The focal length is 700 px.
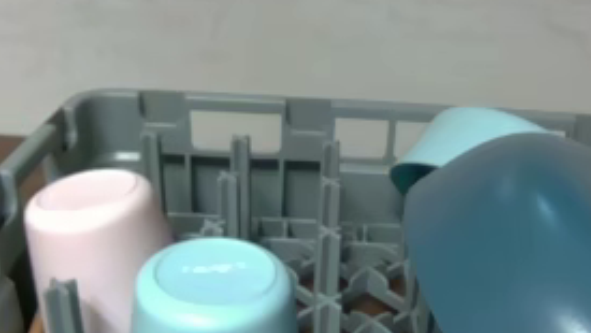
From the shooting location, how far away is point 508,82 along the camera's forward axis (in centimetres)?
58.9

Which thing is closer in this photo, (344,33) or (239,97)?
(239,97)

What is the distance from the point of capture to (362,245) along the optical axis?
45.3cm

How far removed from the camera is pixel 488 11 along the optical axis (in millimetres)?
569

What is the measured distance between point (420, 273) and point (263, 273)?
0.206 feet

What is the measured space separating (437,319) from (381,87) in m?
0.416

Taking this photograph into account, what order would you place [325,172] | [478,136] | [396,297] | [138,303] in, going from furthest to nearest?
[325,172] > [396,297] > [478,136] > [138,303]

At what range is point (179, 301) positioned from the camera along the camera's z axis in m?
0.234

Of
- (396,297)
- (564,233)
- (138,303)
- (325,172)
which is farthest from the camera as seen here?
(325,172)

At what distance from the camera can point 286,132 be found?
0.460 m

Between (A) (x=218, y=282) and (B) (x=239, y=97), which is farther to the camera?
(B) (x=239, y=97)

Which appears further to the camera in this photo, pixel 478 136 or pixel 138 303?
pixel 478 136

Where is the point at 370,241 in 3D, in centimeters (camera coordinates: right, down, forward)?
(5.2, 5.1, 47.2)

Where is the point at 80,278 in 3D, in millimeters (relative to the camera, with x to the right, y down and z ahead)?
(-91, 48, 295)

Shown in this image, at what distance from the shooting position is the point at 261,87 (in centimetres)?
60.9

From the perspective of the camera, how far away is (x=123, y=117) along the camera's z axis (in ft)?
1.514

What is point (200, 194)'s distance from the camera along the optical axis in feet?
1.589

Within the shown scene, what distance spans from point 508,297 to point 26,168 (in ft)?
0.857

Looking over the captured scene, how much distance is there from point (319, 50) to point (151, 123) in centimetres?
18.5

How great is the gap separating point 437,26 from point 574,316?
1.398 ft

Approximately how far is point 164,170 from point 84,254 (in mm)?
186

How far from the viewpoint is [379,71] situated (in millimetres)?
595

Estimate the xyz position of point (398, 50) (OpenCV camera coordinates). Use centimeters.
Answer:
(8.6, -9.4, 58.7)
